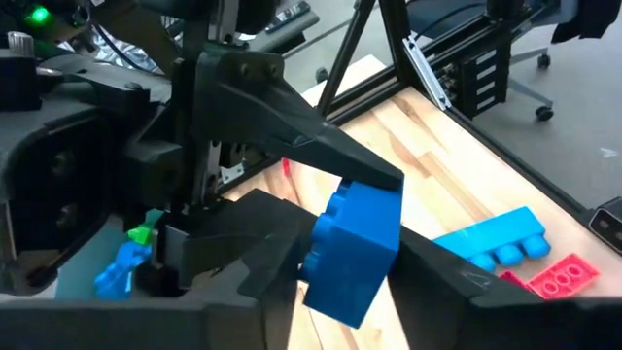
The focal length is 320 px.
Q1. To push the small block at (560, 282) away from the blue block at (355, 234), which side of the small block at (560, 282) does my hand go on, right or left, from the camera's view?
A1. Left

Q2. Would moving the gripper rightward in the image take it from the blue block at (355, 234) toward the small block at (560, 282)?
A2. Yes

